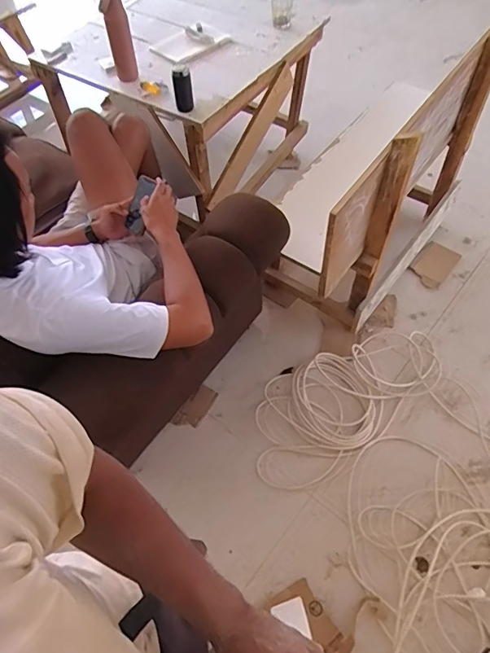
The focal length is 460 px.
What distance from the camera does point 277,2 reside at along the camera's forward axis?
173.1 centimetres

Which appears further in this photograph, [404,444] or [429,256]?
[429,256]

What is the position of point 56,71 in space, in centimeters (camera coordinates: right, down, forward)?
(-66.6, -90.2, 162.4)

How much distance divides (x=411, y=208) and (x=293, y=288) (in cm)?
61.8

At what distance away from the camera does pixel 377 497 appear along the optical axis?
140.4cm

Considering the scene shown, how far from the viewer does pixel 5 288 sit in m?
0.90

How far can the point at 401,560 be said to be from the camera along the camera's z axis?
1.28 m

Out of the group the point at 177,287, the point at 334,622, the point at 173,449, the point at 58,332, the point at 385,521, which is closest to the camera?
the point at 58,332

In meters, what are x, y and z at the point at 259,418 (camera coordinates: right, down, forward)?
(0.048, 0.314, 1.563)

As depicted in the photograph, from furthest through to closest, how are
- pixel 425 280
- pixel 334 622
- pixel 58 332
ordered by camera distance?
pixel 425 280 → pixel 334 622 → pixel 58 332

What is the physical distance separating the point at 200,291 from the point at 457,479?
100.4 centimetres

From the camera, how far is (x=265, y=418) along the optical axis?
1562 millimetres

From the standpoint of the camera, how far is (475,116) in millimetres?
1584

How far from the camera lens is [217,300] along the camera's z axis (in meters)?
1.17

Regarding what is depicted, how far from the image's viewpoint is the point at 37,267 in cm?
97.5

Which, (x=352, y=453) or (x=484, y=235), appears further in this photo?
(x=484, y=235)

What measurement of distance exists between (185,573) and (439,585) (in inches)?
42.85

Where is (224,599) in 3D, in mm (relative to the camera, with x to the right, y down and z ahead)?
(-21, 272, 458)

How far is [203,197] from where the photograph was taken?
1708mm

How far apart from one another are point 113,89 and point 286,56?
0.62 m

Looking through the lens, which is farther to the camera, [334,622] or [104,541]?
[334,622]

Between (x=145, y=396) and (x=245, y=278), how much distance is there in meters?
0.40

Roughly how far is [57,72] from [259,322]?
115.5 centimetres
